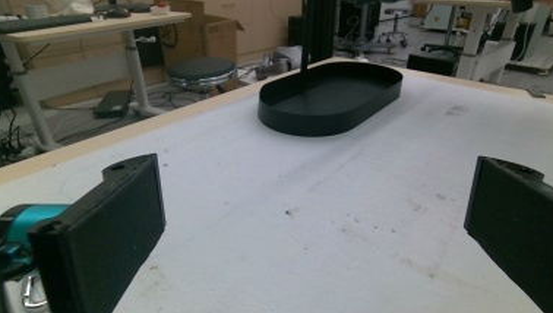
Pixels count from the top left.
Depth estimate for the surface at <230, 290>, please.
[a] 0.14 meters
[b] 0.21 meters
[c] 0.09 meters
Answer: [b] 0.21 meters
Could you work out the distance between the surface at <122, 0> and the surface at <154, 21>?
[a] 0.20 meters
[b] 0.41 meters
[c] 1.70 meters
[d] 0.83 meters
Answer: [d] 0.83 meters
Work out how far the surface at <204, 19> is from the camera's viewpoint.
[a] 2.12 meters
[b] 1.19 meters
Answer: [a] 2.12 meters
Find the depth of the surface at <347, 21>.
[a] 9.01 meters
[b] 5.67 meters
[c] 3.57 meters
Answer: [c] 3.57 meters
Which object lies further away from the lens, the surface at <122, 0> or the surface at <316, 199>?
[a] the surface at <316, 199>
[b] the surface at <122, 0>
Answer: [b] the surface at <122, 0>
